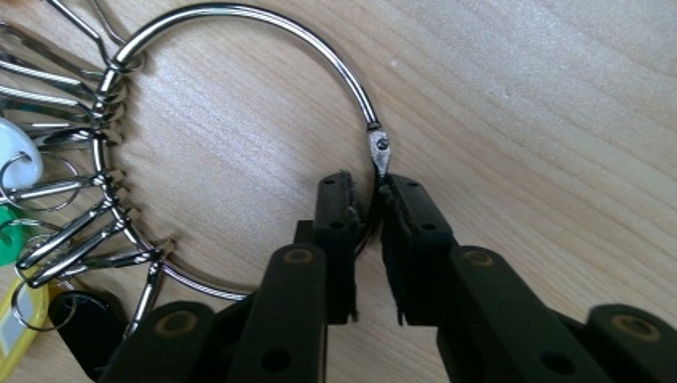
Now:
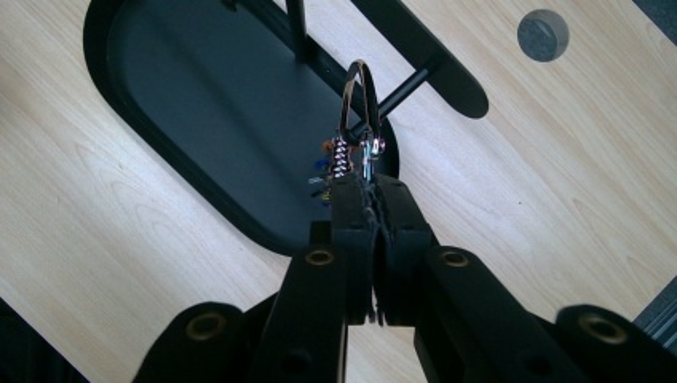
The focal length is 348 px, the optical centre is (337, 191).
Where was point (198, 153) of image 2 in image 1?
out of view
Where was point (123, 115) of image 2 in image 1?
out of view
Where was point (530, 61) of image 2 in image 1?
out of view
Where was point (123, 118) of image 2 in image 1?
out of view
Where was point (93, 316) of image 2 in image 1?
out of view
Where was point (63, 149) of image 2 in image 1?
out of view
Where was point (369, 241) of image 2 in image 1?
on the gripper
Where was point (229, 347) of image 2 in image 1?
on the gripper
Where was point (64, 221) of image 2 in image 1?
out of view
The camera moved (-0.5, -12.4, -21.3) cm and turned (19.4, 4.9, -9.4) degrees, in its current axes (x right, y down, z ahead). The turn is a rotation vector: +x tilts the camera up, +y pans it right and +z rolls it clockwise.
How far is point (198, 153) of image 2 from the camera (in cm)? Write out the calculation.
Same point in image 1: out of view, so can't triangulate
Estimated depth ≈ 30.8 cm
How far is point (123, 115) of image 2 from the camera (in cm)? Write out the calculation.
Same point in image 1: out of view, so can't triangulate
Estimated depth ≈ 30.5 cm
